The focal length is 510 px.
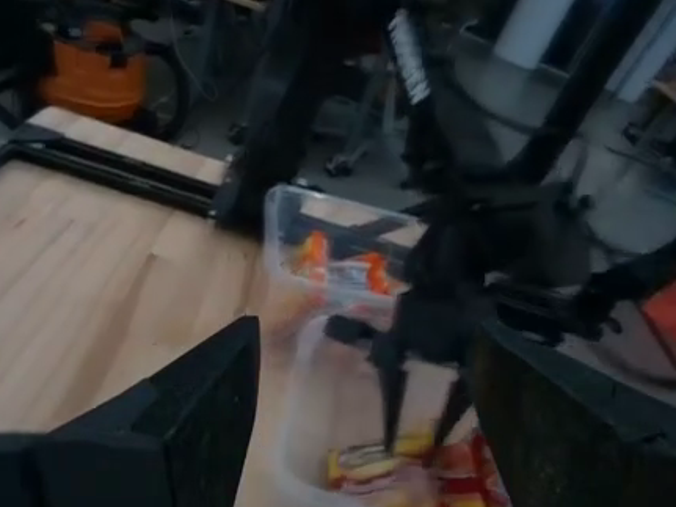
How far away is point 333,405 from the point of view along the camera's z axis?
604mm

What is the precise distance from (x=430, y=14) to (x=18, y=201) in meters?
0.577

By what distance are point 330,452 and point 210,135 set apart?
99.55 inches

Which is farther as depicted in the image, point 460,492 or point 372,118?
point 372,118

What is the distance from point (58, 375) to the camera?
50.4 centimetres

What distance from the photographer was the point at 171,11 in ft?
9.530

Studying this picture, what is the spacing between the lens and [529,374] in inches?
3.17

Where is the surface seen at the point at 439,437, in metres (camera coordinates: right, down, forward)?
(0.083, 0.150, 0.415)

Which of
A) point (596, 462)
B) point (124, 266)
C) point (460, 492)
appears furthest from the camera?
point (124, 266)

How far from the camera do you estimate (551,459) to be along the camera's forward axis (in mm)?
75

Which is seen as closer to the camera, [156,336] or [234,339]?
[234,339]

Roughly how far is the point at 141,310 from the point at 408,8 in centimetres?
44.6

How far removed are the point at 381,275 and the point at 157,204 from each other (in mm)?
364

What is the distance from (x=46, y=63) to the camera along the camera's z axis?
2.216 m

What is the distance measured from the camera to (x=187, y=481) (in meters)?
0.062

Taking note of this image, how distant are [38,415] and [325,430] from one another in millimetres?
292

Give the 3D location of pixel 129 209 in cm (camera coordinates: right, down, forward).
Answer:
(-31.0, -6.5, 74.5)

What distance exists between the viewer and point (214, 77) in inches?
130.07

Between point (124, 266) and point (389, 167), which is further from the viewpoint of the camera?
point (389, 167)

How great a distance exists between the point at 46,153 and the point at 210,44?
8.113 ft

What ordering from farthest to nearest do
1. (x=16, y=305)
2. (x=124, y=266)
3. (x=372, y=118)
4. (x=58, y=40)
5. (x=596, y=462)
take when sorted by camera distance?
(x=372, y=118)
(x=58, y=40)
(x=124, y=266)
(x=16, y=305)
(x=596, y=462)

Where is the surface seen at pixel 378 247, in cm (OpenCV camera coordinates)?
(5.9, -0.9, 74.2)

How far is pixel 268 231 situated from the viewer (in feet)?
1.900
